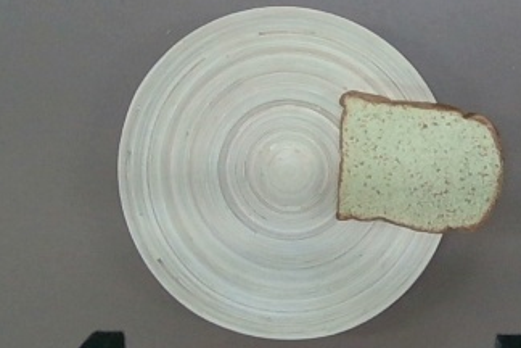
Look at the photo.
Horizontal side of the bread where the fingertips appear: left
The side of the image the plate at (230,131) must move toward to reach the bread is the right.
